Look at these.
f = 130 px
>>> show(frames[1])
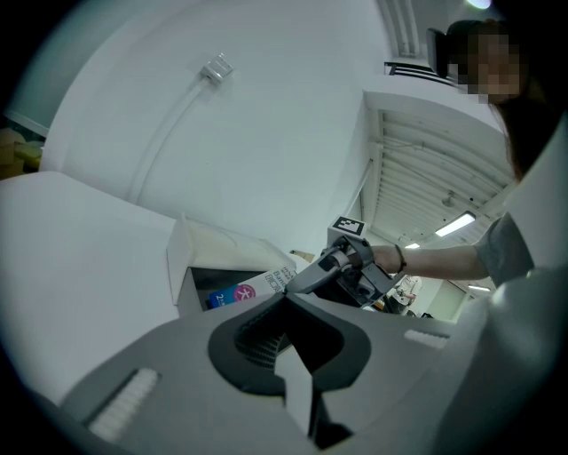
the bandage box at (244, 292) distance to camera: 16.7 centimeters
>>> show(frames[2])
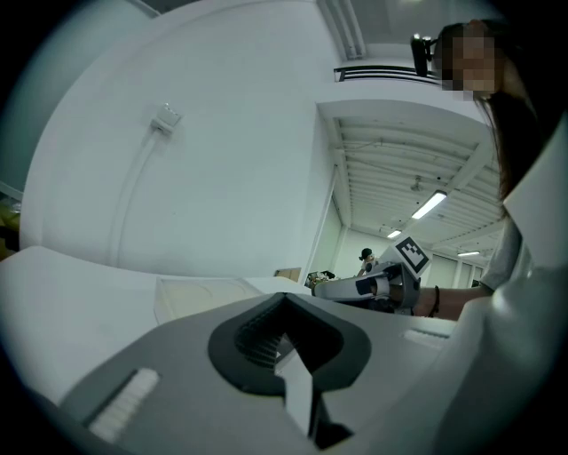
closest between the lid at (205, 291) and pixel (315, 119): the lid at (205, 291)
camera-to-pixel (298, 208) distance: 128.8 centimeters
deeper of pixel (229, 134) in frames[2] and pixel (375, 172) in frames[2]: pixel (375, 172) in frames[2]
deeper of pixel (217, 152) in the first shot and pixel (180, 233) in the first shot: pixel (217, 152) in the first shot
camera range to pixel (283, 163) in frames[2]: 91.0 centimeters
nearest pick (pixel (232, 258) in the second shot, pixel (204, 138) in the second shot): pixel (204, 138) in the second shot
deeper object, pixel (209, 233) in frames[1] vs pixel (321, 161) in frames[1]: pixel (321, 161) in frames[1]
